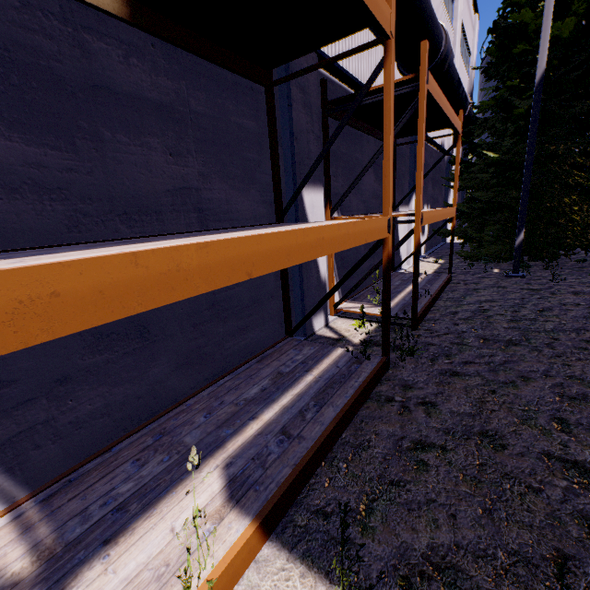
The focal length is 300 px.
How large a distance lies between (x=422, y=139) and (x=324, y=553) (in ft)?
18.3

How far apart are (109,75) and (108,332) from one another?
2.45m

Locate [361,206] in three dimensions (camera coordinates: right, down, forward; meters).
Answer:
(1.78, -2.34, 7.86)

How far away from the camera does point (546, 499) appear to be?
2391 millimetres

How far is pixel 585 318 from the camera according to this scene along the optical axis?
5.80 metres

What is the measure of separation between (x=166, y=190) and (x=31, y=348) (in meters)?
1.99

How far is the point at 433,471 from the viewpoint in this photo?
2713mm

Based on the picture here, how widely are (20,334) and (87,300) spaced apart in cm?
21

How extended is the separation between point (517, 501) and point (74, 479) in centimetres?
378

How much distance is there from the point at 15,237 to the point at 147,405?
208cm

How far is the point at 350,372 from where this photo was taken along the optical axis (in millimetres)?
4051

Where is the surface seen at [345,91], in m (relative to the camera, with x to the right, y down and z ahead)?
(1.11, -4.50, 6.53)

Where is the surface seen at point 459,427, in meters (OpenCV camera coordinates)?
(1.80, 1.45, 3.22)

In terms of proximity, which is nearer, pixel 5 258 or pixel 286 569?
pixel 5 258

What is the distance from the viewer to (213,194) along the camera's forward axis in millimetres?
3875

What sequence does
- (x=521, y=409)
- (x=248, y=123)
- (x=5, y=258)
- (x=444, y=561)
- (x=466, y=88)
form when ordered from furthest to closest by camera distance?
(x=466, y=88) → (x=248, y=123) → (x=521, y=409) → (x=444, y=561) → (x=5, y=258)

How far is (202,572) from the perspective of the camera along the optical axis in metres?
1.87

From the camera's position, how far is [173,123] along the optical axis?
131 inches

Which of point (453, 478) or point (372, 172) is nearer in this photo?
point (453, 478)

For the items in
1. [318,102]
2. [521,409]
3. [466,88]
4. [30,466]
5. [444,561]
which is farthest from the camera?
[466,88]

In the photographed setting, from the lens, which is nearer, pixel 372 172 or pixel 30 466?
pixel 30 466

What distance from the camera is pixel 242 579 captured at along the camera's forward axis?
2.00 meters

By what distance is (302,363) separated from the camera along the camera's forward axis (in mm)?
4398
